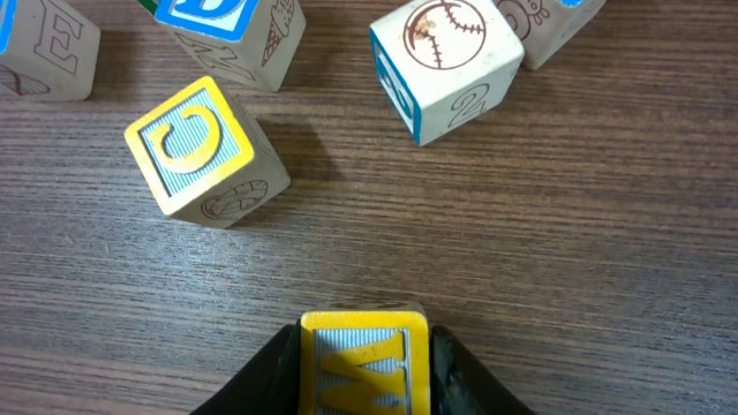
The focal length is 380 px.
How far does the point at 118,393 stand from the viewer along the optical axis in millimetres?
121

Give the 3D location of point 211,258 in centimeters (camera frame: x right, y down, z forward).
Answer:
(-5.2, 1.8, 12.6)

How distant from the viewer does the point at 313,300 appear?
11.9 centimetres

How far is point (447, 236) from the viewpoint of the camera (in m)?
0.117

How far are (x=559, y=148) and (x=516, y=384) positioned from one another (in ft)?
0.240

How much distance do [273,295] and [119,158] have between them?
0.257 ft

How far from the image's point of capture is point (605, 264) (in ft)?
0.363

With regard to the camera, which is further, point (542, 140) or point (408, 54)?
point (542, 140)

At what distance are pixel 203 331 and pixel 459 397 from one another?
89 millimetres

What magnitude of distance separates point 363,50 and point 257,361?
0.347ft

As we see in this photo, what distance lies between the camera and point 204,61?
124mm

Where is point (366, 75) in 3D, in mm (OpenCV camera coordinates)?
(0, -46, 130)

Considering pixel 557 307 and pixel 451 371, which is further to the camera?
pixel 557 307

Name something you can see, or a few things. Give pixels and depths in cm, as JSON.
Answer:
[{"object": "baseball block", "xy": [447, 63], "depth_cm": 9.5}, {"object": "yellow block", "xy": [364, 371], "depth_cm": 8.2}]

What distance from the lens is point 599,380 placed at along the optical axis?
105 millimetres

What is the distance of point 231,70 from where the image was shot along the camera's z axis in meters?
0.124

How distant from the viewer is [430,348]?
9.0 centimetres

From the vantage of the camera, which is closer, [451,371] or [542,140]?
[451,371]
